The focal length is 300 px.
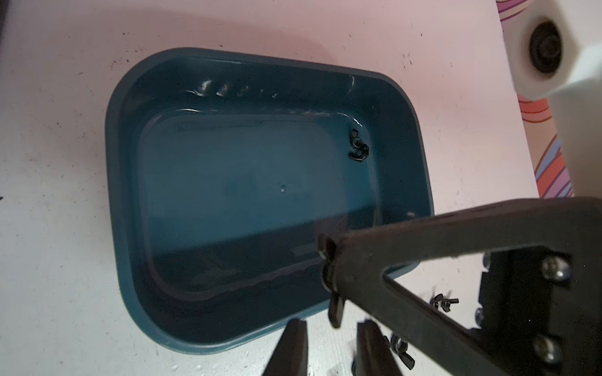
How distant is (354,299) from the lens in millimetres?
101

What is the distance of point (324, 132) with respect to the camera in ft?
0.97

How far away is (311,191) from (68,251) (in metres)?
0.17

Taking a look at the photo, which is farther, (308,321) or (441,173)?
(441,173)

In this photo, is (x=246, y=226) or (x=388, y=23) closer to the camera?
(x=246, y=226)

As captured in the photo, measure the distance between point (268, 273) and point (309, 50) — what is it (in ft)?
0.68

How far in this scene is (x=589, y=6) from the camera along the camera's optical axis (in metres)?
0.09

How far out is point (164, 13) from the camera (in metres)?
0.24

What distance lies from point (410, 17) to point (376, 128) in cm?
19.5

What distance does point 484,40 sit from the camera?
0.49m

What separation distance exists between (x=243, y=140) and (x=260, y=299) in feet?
0.39

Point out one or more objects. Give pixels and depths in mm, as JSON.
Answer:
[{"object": "storage box", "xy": [118, 182], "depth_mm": 165}]

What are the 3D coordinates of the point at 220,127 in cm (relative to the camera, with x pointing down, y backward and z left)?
(-4.6, -24.9, 6.3)

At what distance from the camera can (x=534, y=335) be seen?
0.09 meters

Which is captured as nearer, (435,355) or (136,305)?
(435,355)

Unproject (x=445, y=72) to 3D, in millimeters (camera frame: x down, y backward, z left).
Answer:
(-163, -421, -217)

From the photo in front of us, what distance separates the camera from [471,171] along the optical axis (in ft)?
1.39

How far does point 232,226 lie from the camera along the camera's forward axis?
0.25m
